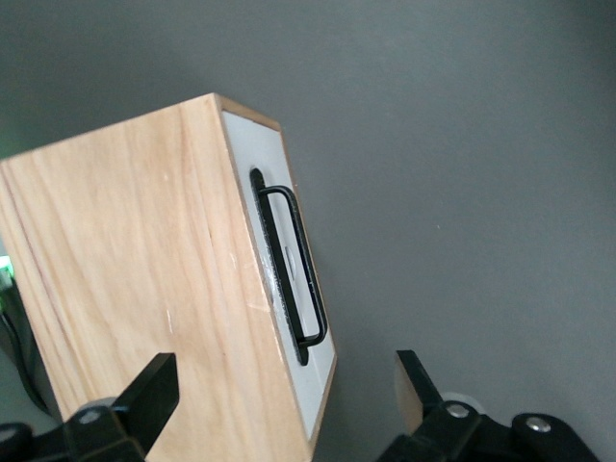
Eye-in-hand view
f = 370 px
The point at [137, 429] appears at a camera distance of 117 mm.
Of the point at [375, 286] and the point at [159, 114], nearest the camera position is the point at [159, 114].
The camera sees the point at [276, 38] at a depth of 492 mm.
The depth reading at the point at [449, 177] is 481 mm.
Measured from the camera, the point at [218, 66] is 513 mm away.
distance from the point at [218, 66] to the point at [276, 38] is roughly 89 mm
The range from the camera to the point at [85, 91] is 556 mm.
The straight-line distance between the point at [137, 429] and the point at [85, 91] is 593 mm.
